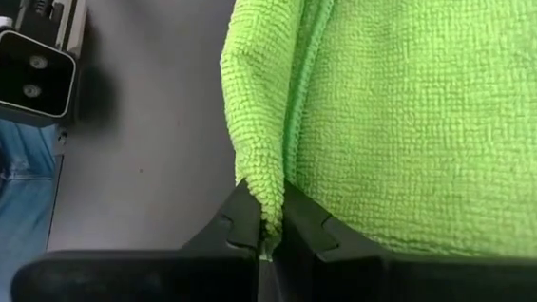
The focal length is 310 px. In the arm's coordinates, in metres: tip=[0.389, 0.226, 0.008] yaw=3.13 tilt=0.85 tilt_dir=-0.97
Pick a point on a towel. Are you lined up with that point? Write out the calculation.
Towel: pixel (388, 103)
Going straight down, the gripper lands at: (264, 184)
Error right in the image ≈ 0.042 m
Error up in the image ≈ 0.024 m
Image right, in the arm's axes = (cos(yaw), sin(yaw)) = (cos(3.13), sin(3.13)) = (-1.000, 0.012)
Image up, in the arm's axes = (-sin(yaw), cos(yaw)) = (-0.012, -1.000)
Move = error right × image right + error up × image up = 0.042 × (-1.000, 0.012) + 0.024 × (-0.012, -1.000) = (-0.042, -0.023) m
New position = tip + move = (0.389, 0.226) + (-0.042, -0.023) = (0.347, 0.203) m
Length of the move = √((-0.042)² + (-0.023)²) = 0.048 m
Lined up (within 0.02 m)? 0.048 ≥ 0.02, so no
